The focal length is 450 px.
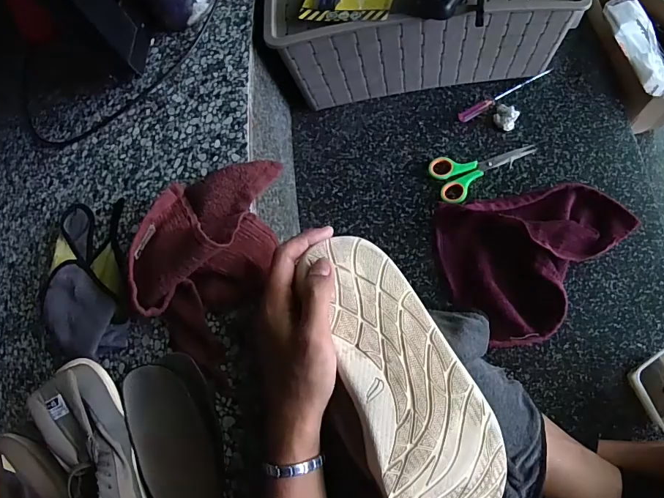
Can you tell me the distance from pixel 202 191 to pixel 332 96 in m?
0.267

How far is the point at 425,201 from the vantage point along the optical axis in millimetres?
578

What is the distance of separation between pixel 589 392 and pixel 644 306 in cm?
14.3

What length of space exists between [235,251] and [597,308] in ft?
1.442

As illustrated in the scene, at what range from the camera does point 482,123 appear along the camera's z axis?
1.948 feet

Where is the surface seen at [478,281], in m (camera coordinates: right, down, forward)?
(0.176, 0.038, 0.522)

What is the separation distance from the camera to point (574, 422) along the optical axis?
47.2 centimetres

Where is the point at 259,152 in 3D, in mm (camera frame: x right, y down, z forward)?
(-83, -104, 485)

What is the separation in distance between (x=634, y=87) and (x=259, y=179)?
553 mm

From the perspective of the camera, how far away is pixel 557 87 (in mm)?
590

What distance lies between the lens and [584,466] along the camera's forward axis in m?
0.364

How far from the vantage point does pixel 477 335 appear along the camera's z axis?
1.315 ft

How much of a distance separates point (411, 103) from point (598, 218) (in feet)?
1.010

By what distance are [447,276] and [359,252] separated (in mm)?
208

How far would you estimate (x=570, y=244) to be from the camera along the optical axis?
1.655 feet

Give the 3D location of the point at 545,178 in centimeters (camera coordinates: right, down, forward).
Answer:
(28.0, -10.2, 55.8)

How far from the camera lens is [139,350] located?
1.398 ft

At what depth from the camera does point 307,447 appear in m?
0.321
